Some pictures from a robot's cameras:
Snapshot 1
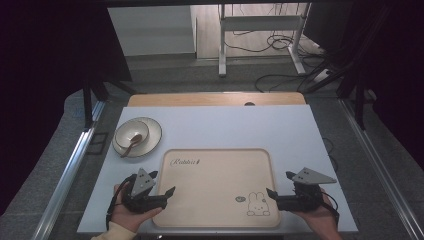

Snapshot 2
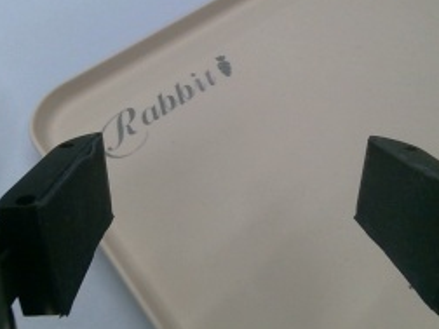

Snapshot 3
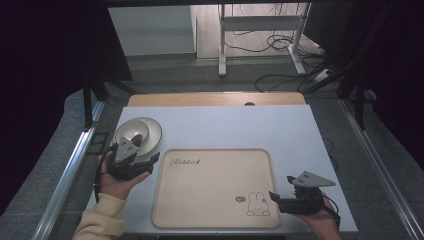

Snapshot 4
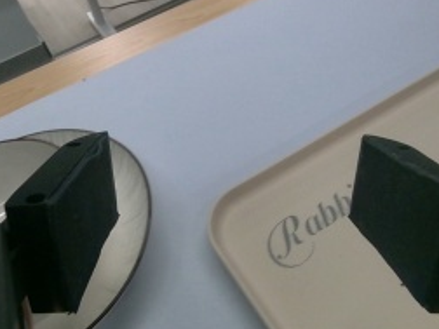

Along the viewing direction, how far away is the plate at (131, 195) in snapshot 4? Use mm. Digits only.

265

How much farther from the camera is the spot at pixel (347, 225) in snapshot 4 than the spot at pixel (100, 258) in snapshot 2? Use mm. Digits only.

66

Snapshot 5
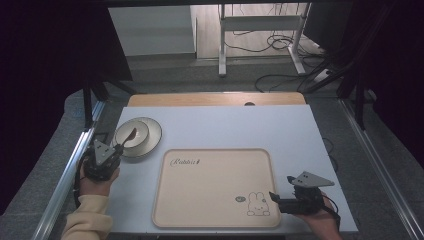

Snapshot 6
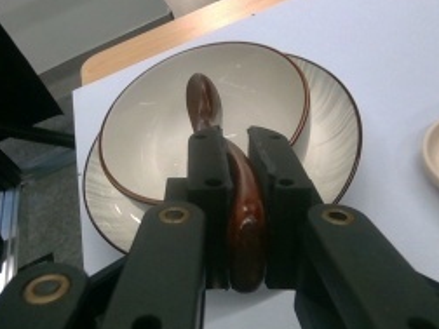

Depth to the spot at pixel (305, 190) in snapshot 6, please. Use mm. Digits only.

84

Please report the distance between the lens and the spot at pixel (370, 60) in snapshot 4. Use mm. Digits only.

357

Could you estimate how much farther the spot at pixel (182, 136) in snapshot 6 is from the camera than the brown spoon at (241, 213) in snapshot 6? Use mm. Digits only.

155

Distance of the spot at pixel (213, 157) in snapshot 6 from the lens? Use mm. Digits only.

98

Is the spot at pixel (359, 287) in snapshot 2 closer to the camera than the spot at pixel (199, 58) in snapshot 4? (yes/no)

Yes.

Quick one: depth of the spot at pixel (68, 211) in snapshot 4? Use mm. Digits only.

79

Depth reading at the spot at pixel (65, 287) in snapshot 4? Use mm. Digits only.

77

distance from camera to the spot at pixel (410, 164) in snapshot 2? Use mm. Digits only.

90

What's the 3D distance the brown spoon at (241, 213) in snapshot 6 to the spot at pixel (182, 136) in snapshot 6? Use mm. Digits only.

160

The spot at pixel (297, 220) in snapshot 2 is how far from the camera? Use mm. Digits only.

185

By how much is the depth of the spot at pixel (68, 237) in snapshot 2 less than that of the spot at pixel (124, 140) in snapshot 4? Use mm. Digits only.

247

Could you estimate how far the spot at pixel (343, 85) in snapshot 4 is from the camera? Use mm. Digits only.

339

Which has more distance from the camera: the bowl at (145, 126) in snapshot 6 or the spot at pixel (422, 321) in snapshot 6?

bowl at (145, 126) in snapshot 6

